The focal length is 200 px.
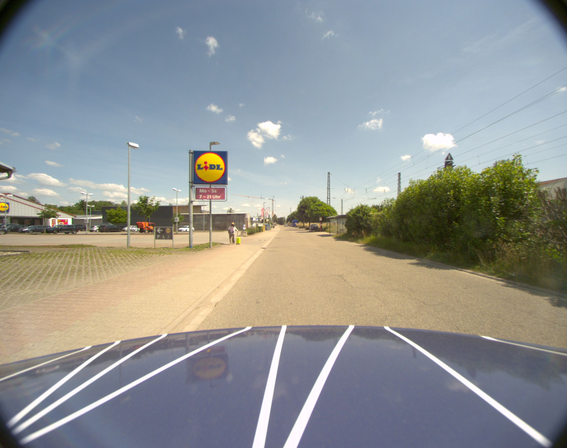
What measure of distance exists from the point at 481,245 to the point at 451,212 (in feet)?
6.54

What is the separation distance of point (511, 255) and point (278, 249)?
34.1ft

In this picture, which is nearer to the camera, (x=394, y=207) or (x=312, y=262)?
(x=312, y=262)

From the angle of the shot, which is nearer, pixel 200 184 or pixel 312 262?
pixel 312 262

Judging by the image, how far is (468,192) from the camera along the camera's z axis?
6858mm

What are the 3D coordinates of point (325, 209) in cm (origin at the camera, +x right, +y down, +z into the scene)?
(767, -306, 3757)

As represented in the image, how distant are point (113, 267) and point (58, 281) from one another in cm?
171

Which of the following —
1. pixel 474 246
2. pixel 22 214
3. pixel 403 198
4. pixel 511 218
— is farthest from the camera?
pixel 22 214

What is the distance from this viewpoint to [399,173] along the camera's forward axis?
1740 inches

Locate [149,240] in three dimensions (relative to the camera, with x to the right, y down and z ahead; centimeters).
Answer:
(-1348, 140, 1986)

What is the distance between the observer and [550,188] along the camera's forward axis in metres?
36.9

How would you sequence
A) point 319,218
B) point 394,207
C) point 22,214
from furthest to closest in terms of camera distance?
point 22,214, point 319,218, point 394,207

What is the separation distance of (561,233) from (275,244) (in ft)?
45.1

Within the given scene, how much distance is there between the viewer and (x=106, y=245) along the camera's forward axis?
16.2 meters

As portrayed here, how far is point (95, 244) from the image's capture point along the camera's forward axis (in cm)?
1694

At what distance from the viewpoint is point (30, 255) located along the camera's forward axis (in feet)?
27.4

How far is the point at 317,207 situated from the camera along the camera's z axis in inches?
1504

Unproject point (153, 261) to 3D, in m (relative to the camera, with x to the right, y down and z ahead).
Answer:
(-5.46, 1.47, 8.26)

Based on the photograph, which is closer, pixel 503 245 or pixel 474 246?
pixel 503 245

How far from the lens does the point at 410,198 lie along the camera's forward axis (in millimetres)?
10219

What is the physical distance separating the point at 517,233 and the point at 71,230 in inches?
2091

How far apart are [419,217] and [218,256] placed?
9756mm

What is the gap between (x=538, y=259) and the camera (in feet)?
17.9
